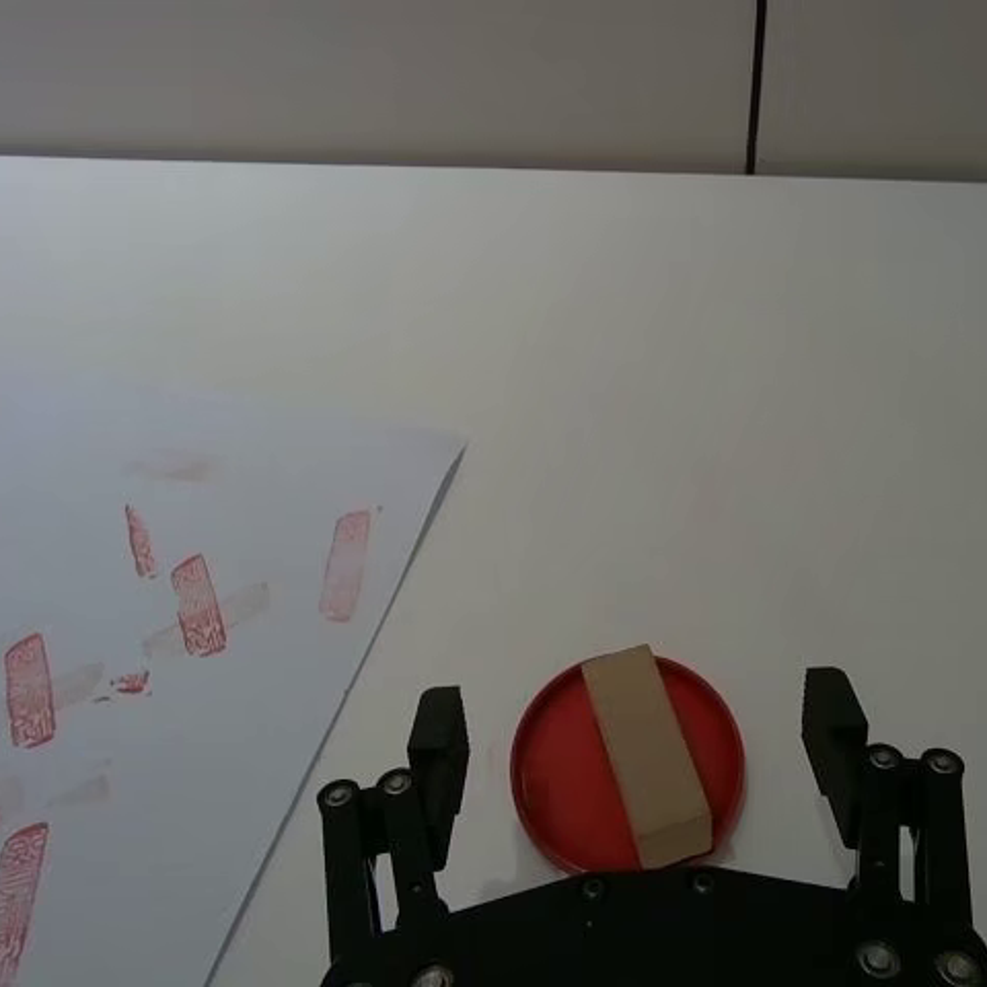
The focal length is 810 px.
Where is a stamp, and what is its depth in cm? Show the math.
Location: (646, 751)
Edges: (612, 767), (685, 744)
Span in the image = √((685 − 612)² + (767 − 744)²) = 77 px
Real span ≈ 1.7 cm
Depth = focal length × real span / span in the image = 810 × 1.7 / 77 = 17.9 cm
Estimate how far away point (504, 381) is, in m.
0.323
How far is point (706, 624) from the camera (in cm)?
25.6
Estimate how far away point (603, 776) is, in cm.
22.2
